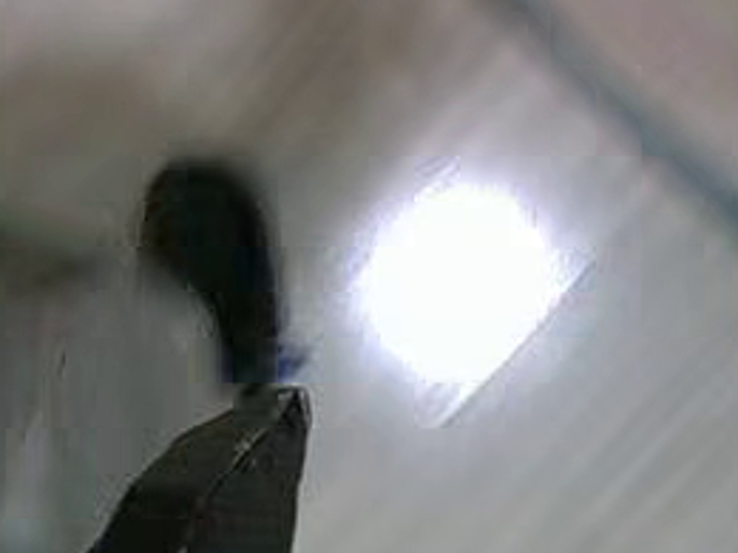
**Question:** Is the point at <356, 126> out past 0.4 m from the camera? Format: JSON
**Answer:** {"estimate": true}

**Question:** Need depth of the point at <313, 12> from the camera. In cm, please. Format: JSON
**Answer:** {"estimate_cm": 59.2}

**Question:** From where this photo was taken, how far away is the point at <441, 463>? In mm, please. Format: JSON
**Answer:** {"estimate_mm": 624}

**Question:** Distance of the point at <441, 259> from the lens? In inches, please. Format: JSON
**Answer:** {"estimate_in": 23.8}

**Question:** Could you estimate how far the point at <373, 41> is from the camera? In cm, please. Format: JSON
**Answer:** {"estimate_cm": 59.4}

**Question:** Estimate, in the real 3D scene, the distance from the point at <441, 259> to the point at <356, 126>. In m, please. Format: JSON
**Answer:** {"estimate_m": 0.082}

